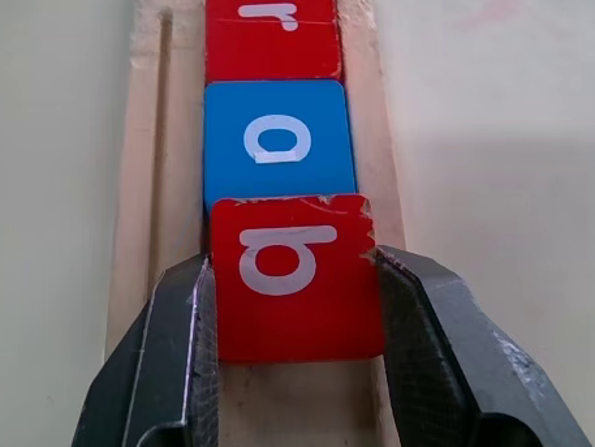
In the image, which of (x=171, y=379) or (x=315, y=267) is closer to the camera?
(x=171, y=379)

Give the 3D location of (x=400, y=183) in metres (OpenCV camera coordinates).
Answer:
(0.023, -0.009, 0.118)

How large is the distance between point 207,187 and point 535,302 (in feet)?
0.231

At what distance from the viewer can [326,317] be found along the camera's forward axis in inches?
3.65

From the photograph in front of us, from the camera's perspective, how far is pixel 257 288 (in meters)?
0.094

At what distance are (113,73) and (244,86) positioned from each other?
0.036 m

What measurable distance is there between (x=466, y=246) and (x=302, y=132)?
4.2 cm

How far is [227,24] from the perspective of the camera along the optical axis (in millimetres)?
123

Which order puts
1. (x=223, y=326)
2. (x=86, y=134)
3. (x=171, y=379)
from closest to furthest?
(x=171, y=379)
(x=223, y=326)
(x=86, y=134)

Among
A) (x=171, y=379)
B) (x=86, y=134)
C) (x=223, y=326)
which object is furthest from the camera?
(x=86, y=134)

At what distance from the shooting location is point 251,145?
106 millimetres

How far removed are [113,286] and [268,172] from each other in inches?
1.53

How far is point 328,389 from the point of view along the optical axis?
98mm

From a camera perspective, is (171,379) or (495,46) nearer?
(171,379)

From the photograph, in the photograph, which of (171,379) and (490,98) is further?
(490,98)

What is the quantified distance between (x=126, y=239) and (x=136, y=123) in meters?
0.028

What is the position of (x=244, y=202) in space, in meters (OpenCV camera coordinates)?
(-0.010, -0.004, 0.098)

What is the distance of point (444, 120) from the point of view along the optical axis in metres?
0.125

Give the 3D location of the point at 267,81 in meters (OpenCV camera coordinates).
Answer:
(-0.007, -0.032, 0.118)

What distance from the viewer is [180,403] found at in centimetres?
5.9

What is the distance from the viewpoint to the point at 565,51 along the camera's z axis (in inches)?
5.33

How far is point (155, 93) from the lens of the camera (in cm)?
11.9
